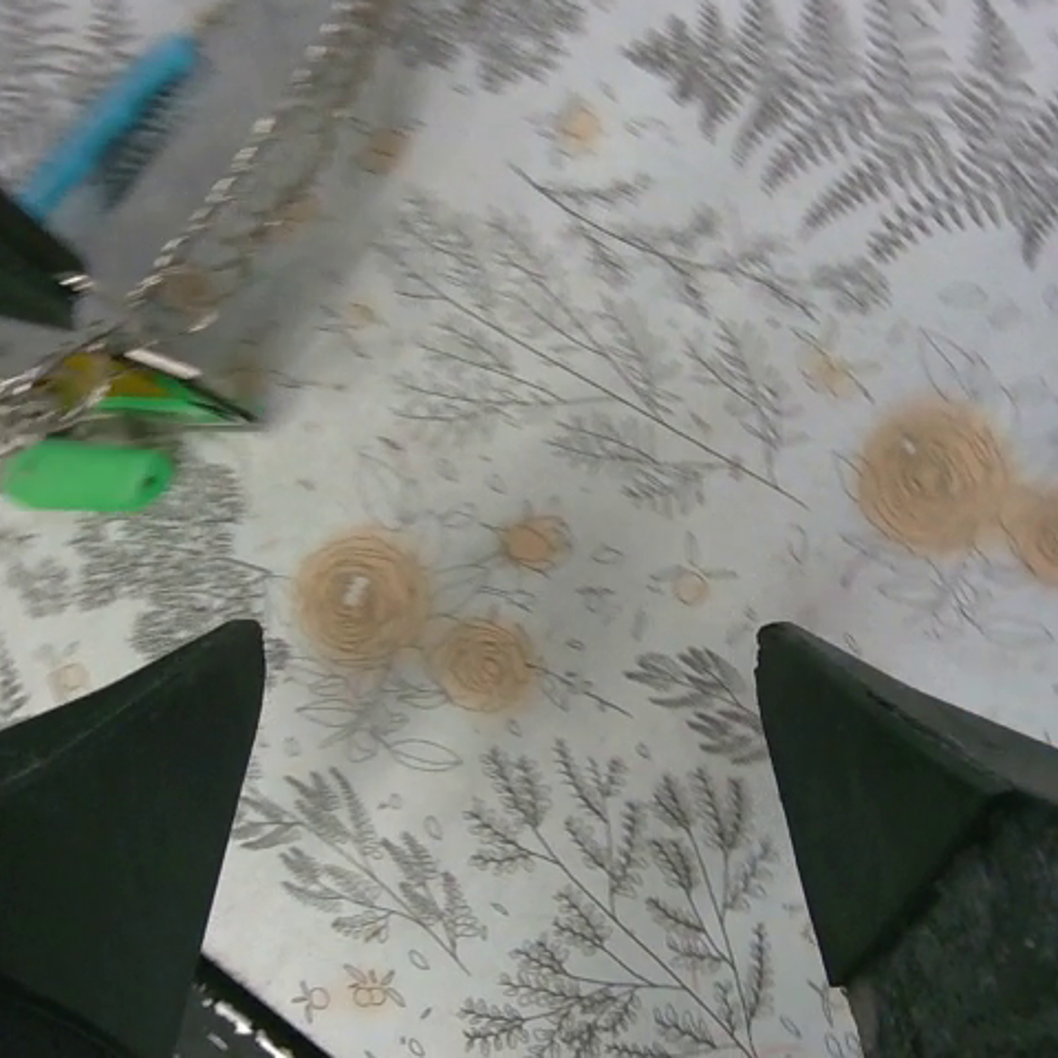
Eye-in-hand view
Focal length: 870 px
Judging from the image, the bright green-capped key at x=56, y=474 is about 51 mm long.
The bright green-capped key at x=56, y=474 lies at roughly 254 mm from the camera.
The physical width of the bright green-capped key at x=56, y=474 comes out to 20 mm.
